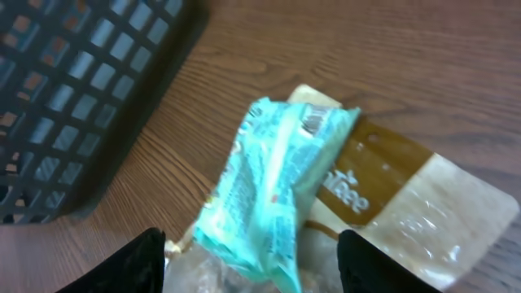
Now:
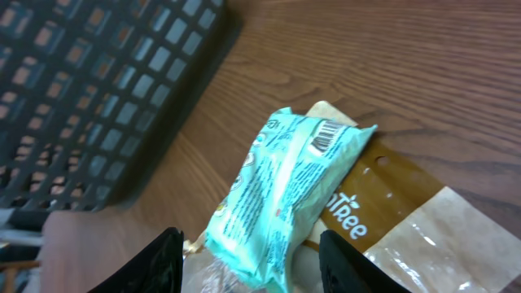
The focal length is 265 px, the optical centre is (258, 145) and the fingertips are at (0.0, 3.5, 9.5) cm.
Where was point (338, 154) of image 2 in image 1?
[330, 134]
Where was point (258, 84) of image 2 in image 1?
[232, 74]
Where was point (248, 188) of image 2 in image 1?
[240, 176]
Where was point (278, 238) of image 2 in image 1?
[281, 223]
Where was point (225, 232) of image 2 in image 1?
[219, 224]
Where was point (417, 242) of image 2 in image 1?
[418, 206]
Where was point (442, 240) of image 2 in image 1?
[440, 201]
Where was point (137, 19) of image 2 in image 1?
out of view
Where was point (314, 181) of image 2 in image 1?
[310, 162]
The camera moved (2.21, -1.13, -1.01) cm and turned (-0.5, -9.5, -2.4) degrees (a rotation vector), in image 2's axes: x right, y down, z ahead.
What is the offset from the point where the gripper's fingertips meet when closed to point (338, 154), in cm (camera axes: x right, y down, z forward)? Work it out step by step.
Same point in image 1: (330, 134)
Lens distortion: small
Corrected for the turn = (330, 134) rotated by (0.5, 9.5, 2.4) degrees = (380, 135)
Parallax in x = 380 - 338 = 42 px
Pixels from centre = 380 - 258 = 122 px
Depth = (focal length · move right - pixels from centre · move ahead) / parallax = (265 · 2.21 - 122 · (-1.01)) / 42 = (585.65 - (-123.22)) / 42 = 708.87 / 42 = 16.9 cm
Right of the camera = (x - centre x) · depth / focal length = (338 - 258) · 16.9 / 265 = 5.1 cm
Down from the camera = (y - centre y) · depth / focal length = (154 - 145) · 16.9 / 265 = 0.6 cm
Offset = (right, down, depth) - fingertips = (5.1, 0.6, 16.9) - (0.0, 3.5, 9.5) = (5.1, -2.9, 7.4) cm
Between the fingers? no
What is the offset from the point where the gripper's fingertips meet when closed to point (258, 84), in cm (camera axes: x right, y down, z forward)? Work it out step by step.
Same point in image 1: (232, 74)
Lens distortion: small
Corrected for the turn = (232, 74) rotated by (0.5, 9.5, 2.4) degrees = (279, 72)
Parallax in x = 279 - 258 = 21 px
Pixels from centre = 279 - 258 = 21 px
Depth = (focal length · move right - pixels from centre · move ahead) / parallax = (265 · 2.21 - 21 · (-1.01)) / 21 = (585.65 - (-21.21)) / 21 = 606.86 / 21 = 28.9 cm
Right of the camera = (x - centre x) · depth / focal length = (258 - 258) · 28.9 / 265 = 0.0 cm
Down from the camera = (y - centre y) · depth / focal length = (84 - 145) · 28.9 / 265 = -6.7 cm
Offset = (right, down, depth) - fingertips = (0.0, -6.7, 28.9) - (0.0, 3.5, 9.5) = (0.0, -10.2, 19.4) cm
Between the fingers? no
